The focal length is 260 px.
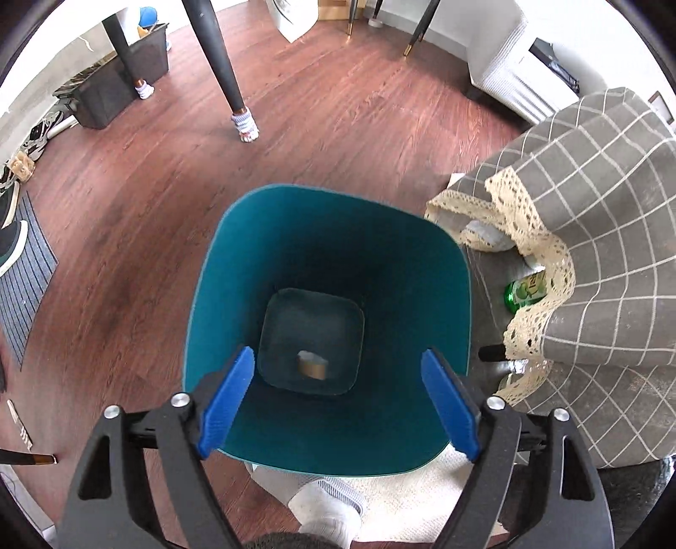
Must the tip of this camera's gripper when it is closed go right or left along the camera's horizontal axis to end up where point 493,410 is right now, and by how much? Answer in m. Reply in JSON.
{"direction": "right", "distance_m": 0.052}

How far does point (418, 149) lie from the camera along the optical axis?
63.5 centimetres

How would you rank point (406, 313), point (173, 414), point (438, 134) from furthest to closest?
point (438, 134) > point (406, 313) > point (173, 414)

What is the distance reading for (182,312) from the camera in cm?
42.9

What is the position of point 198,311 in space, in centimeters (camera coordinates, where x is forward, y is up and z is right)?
(17.4, -2.3, -10.2)

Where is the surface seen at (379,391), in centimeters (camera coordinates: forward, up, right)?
(34.1, -15.8, 6.2)

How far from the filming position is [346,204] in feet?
0.731

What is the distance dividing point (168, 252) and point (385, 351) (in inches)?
17.83

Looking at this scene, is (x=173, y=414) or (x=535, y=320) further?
(x=535, y=320)

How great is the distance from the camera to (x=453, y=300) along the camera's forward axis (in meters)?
0.229

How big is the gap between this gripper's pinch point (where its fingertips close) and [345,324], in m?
0.338

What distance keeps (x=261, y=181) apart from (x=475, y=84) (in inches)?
37.00

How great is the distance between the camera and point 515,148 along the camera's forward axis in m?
0.275

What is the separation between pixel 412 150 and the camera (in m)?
0.630

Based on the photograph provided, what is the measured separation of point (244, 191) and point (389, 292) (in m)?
0.375

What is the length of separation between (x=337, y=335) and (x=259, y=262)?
0.216 m

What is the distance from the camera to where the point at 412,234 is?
245mm

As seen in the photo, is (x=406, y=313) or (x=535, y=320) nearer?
(x=535, y=320)

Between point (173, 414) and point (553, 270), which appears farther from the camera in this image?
point (553, 270)

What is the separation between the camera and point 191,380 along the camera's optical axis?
0.159m

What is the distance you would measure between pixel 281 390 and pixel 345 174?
1.558ft

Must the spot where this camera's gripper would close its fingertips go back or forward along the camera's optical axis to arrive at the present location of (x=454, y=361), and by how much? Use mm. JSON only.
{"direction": "forward", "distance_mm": 77}

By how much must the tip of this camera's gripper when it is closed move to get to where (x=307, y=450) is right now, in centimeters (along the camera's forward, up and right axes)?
(5.6, -11.1, -2.4)

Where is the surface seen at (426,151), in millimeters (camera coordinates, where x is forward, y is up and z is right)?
(639, 364, 258)

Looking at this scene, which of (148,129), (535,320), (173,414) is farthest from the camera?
(148,129)

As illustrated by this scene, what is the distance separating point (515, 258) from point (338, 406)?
0.421 metres

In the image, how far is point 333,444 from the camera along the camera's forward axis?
20.9 cm
